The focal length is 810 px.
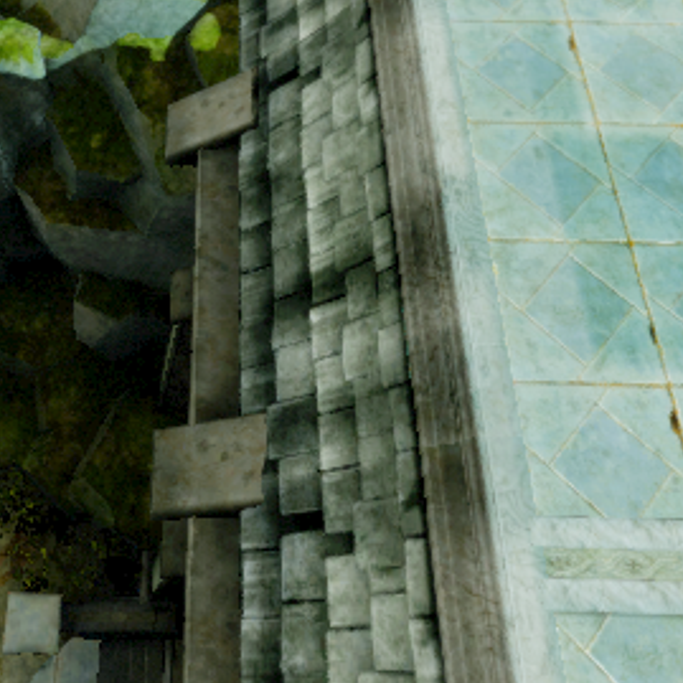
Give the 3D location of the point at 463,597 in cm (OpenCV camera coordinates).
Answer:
(63, 140, 519)

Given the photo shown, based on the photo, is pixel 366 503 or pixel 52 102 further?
pixel 52 102

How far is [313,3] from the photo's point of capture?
24.7 ft

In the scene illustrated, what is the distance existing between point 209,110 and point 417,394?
391 centimetres

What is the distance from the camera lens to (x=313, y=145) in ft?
23.0

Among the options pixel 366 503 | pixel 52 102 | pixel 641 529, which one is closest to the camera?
pixel 641 529

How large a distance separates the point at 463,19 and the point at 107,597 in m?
13.2

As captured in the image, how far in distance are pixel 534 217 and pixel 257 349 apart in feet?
7.88

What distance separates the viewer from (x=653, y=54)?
21.9 ft

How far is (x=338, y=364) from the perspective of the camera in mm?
6265

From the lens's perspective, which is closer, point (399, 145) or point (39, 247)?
point (399, 145)

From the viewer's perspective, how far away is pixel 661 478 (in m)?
5.45

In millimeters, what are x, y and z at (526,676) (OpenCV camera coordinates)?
(899, 1690, 4894)

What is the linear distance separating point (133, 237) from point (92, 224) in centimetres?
72

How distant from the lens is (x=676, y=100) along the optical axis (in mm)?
6540

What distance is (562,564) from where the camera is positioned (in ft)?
16.9

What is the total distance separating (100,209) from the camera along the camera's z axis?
1324 cm

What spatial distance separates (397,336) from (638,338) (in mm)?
1507

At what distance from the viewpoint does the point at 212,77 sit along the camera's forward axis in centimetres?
1211

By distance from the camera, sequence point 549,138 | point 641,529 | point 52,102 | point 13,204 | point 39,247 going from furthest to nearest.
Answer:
point 39,247 → point 13,204 → point 52,102 → point 549,138 → point 641,529

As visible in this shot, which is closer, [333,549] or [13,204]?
[333,549]

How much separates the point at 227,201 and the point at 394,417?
2.99 m

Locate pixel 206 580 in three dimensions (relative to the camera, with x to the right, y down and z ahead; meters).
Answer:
(-1.08, 1.77, 6.51)
